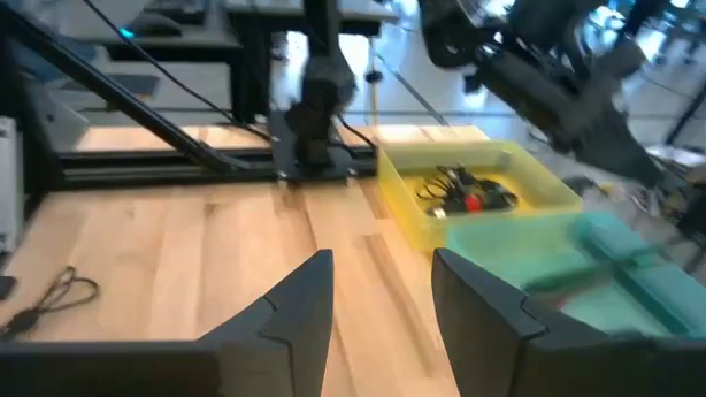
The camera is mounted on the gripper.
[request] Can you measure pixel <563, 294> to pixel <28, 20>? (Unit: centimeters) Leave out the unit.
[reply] 66.1
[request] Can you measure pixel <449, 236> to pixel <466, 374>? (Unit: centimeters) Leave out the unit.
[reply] 35.8
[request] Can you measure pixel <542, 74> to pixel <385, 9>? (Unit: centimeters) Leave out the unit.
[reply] 79.3
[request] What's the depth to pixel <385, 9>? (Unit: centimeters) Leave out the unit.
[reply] 103.8
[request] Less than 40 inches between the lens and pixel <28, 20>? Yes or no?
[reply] Yes
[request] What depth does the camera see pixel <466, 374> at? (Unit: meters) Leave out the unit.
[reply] 0.082
